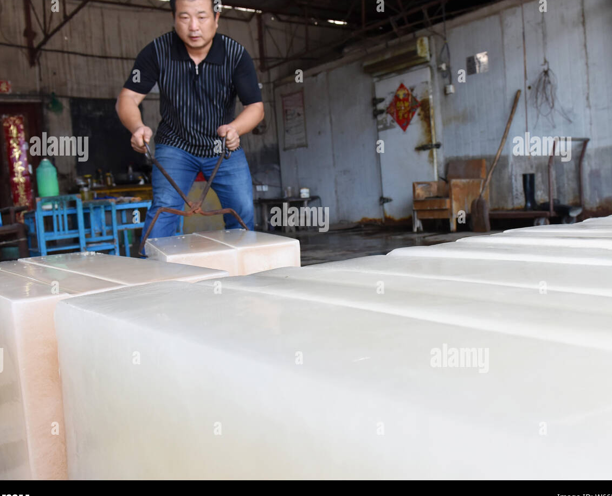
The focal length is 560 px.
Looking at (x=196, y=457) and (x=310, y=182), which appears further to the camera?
(x=310, y=182)

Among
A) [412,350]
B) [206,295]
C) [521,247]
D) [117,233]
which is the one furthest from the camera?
[117,233]

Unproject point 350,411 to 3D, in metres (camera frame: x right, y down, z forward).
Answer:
(0.03, 0.12, 0.40)

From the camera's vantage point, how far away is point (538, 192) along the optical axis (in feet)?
23.8

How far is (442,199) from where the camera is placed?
7.42 m

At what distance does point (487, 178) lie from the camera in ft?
24.4

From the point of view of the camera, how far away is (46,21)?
919 centimetres

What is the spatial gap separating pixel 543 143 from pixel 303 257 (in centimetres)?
372

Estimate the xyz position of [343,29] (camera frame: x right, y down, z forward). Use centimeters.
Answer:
(77, -452, 1153)

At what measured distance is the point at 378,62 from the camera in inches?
351

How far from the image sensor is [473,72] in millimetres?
7837

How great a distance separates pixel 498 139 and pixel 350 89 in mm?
3166

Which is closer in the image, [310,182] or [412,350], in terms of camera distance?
[412,350]

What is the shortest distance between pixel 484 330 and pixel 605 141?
22.7 feet

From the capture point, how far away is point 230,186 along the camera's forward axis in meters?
2.85

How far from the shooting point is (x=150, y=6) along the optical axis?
1008 cm

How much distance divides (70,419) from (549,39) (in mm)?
7495

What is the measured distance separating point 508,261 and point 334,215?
9.58m

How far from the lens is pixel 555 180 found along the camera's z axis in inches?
279

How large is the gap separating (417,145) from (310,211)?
279cm

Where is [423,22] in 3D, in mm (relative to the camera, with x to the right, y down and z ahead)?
(1808, -3466, 8599)

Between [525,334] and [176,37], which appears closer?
[525,334]

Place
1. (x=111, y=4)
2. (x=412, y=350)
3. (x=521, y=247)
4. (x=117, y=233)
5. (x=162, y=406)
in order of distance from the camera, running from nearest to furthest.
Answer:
1. (x=412, y=350)
2. (x=162, y=406)
3. (x=521, y=247)
4. (x=117, y=233)
5. (x=111, y=4)
